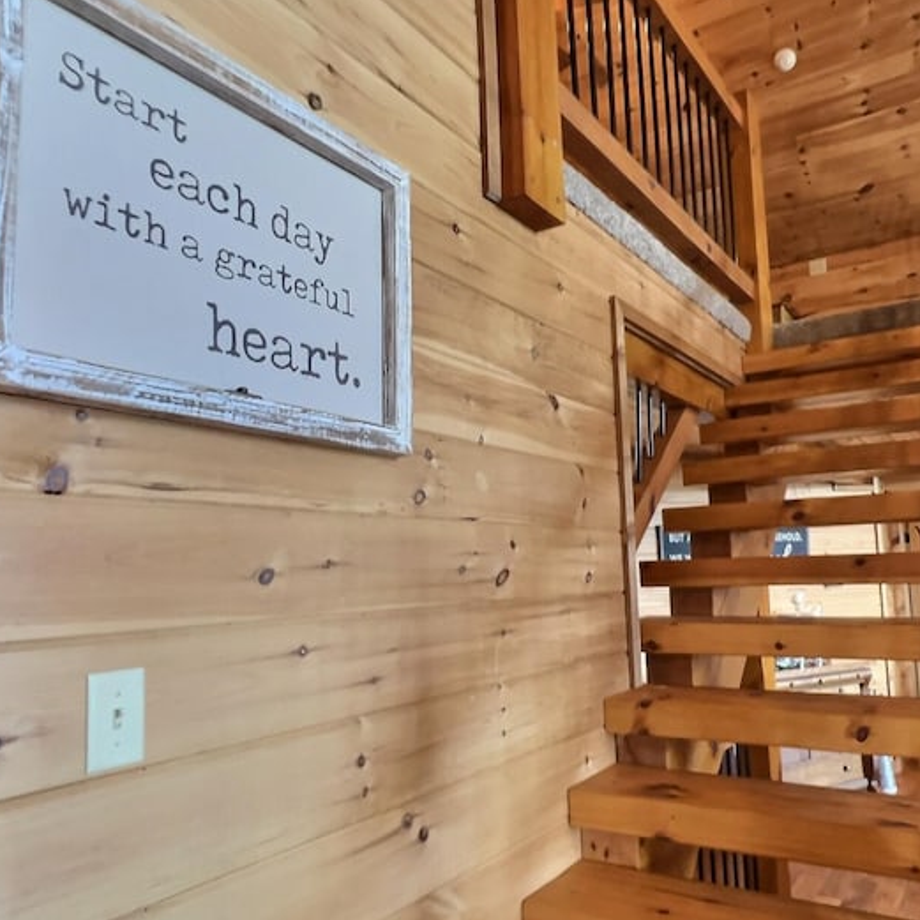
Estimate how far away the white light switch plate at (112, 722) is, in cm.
92.0
